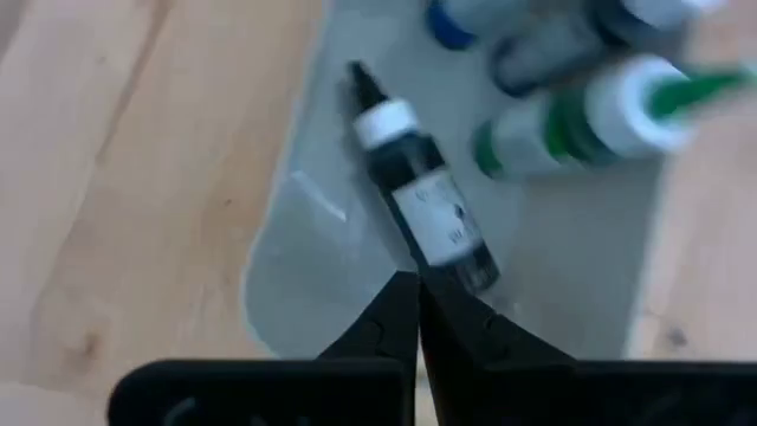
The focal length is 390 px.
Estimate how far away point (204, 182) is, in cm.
17.7
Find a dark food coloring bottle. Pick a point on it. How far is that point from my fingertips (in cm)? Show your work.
Where the fingertips would meet: pixel (417, 281), depth: about 10.9 cm
Dark food coloring bottle: pixel (408, 170), depth: about 16.4 cm
Forward = object depth - fingertip depth = 16.4 - 10.9 = 5.5 cm
Right of the fingertips: about 0.2 cm
Down from the fingertips: about -3.7 cm
Total distance = sqrt(forward^2 + right^2 + down^2) = sqrt(5.5^2 + 0.2^2 + (-3.7)^2) = 6.6 cm
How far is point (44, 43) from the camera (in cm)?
16.0
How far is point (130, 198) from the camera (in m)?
0.169
